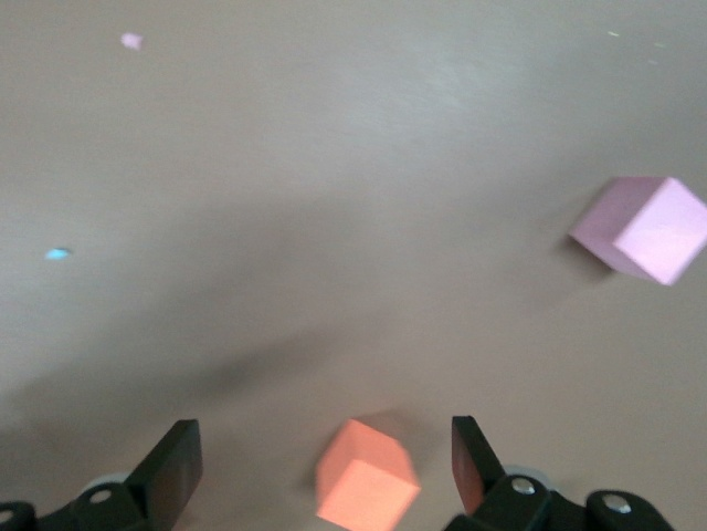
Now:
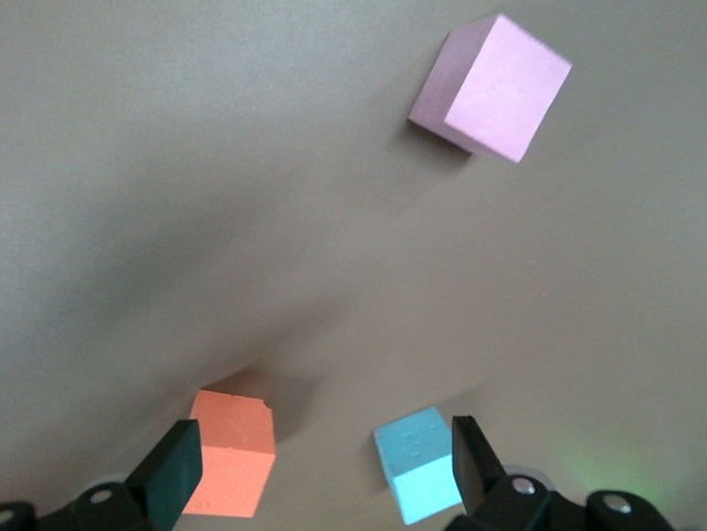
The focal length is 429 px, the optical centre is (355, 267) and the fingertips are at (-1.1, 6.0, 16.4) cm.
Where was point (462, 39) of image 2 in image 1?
[628, 185]
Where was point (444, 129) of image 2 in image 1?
[607, 249]
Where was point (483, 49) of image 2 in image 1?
[653, 197]
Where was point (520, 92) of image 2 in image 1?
[676, 233]
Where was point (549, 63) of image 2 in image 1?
[703, 216]
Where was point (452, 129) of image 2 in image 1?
[617, 251]
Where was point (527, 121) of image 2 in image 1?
[677, 255]
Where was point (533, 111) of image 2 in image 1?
[683, 248]
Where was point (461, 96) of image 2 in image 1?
[630, 228]
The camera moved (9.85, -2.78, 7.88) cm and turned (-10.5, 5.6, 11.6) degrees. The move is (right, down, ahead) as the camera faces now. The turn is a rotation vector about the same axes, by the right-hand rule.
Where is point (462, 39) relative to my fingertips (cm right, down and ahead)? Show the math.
Match in image 1: (628, 185)
Lens distortion: small
Without the rotation = (628, 185) rotated by (10.5, -5.6, -11.6) degrees = (558, 56)
Disparity in x = 558 − 462 = 96 px
Pixels from centre = 558 − 355 = 203 px
Depth = (focal length × move right − pixels from centre × move ahead) / disparity = (429 × 9.85 − 203 × 7.88) / 96 = (4225.65 − 1599.64) / 96 = 2626.01 / 96 = 27.4 cm
Right of the camera ≈ 6.9 cm
Down from the camera ≈ -14.7 cm
Offset = (right, down, depth) − fingertips = (6.9, -14.7, 27.4) − (-1.1, 6.0, 16.4) = (8.0, -20.7, 11.0) cm
Between the fingers? no
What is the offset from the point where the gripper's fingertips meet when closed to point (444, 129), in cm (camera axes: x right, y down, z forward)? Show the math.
Match in image 1: (607, 249)
Lens distortion: small
Without the rotation = (607, 249) rotated by (10.5, -5.6, -11.6) degrees = (545, 126)
Disparity in x = 545 − 444 = 101 px
Pixels from centre = 545 − 355 = 190 px
Depth = (focal length × move right − pixels from centre × move ahead) / disparity = (429 × 9.85 − 190 × 7.88) / 101 = (4225.65 − 1497.2) / 101 = 2728.45 / 101 = 27.0 cm
Right of the camera = (x − centre x) × depth / focal length = (444 − 355) × 27.0 / 429 = 5.6 cm
Down from the camera = (y − centre y) × depth / focal length = (129 − 267) × 27.0 / 429 = -8.7 cm
Offset = (right, down, depth) − fingertips = (5.6, -8.7, 27.0) − (-1.1, 6.0, 16.4) = (6.7, -14.7, 10.6) cm
Between the fingers? no
